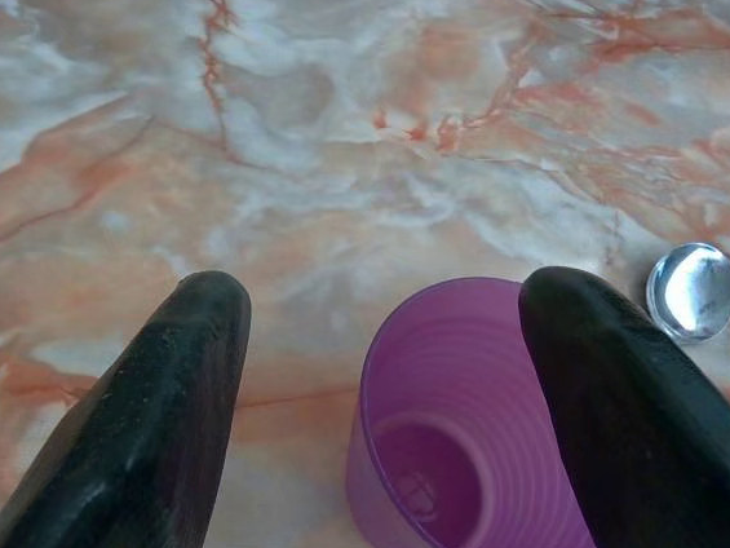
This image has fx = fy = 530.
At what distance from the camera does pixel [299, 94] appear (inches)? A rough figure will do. 12
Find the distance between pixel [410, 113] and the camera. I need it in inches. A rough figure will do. 13
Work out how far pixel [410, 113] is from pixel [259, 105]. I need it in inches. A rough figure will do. 4
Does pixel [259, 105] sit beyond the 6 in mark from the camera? yes
